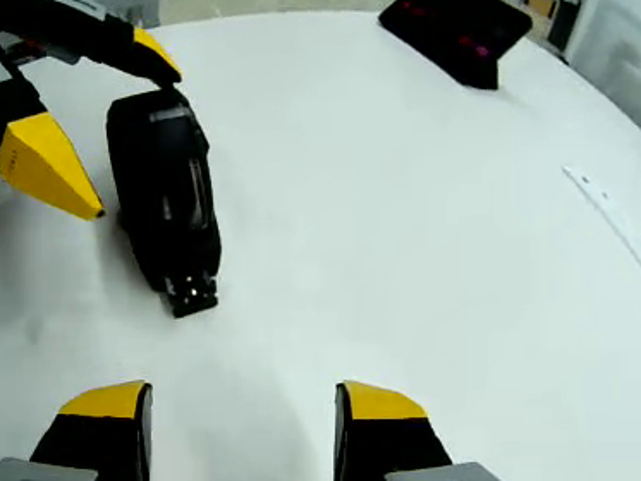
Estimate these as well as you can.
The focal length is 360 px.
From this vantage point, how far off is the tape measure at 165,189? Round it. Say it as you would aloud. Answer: fifteen centimetres
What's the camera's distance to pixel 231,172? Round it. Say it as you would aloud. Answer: twenty-three centimetres
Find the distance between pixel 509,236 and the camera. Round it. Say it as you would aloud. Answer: twenty-four centimetres
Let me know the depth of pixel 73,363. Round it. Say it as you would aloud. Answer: fourteen centimetres
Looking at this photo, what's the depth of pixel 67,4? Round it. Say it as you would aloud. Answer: fifteen centimetres
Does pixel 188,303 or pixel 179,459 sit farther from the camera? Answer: pixel 188,303
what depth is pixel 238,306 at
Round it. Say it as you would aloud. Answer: eighteen centimetres
